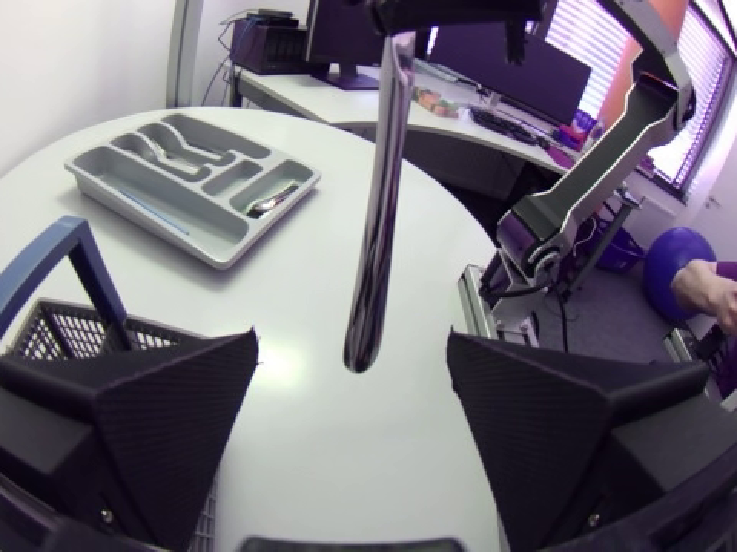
The organizer @ (105,170) is how far from the camera? Measure in cm. -> 45.2
The point at (423,158) — depth? Measure in cm. -> 226.9
What's the depth to the point at (458,457)? Measure in cm. -> 31.0
As seen in the photo, which lies farther from the camera: the point at (174,203) or the point at (217,55)? -> point at (217,55)
I want to know how far the point at (535,258) is from the camera. Measure in cm. -> 35.6
Tell me the distance from the camera to the point at (274,503). Measure in cm. -> 23.6
Find the depth of the point at (636,244). Measure in cm. -> 231.6
